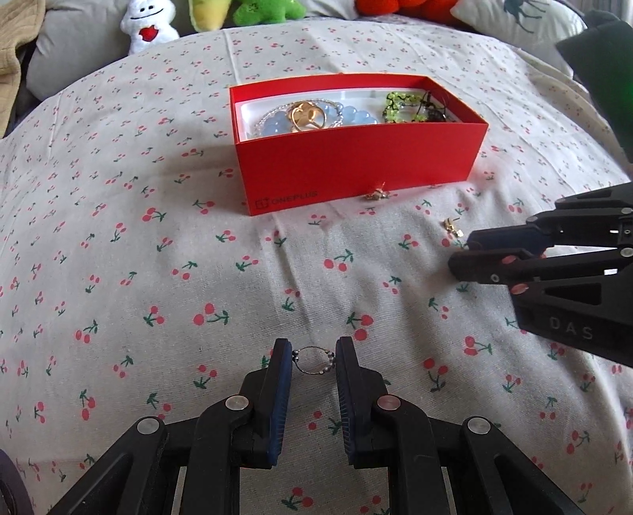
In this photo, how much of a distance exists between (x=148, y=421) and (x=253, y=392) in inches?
1.34

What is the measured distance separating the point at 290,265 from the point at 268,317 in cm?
3.3

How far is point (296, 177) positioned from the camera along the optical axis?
17.5 centimetres

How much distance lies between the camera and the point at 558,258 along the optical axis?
3.59 inches

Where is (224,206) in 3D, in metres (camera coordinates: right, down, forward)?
(-0.063, -0.041, 0.189)

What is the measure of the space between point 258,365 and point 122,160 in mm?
242

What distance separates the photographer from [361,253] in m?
0.17

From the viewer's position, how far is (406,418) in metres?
0.07

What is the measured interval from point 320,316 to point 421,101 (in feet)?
0.66

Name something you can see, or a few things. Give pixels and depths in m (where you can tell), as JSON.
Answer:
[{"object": "thin beaded ring", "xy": [314, 359]}, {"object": "cherry-print cloth", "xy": [158, 277], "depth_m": 0.153}]

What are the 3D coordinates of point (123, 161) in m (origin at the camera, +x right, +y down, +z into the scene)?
(-0.190, -0.103, 0.225)

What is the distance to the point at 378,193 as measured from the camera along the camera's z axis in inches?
7.75

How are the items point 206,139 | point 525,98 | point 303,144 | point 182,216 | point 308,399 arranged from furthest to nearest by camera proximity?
point 525,98 → point 206,139 → point 182,216 → point 303,144 → point 308,399

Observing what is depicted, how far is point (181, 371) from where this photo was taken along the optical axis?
0.419 feet

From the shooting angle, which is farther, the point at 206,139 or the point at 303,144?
the point at 206,139

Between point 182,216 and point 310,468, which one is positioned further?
point 182,216

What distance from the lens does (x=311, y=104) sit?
0.18m

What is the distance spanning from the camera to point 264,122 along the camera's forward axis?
185 millimetres
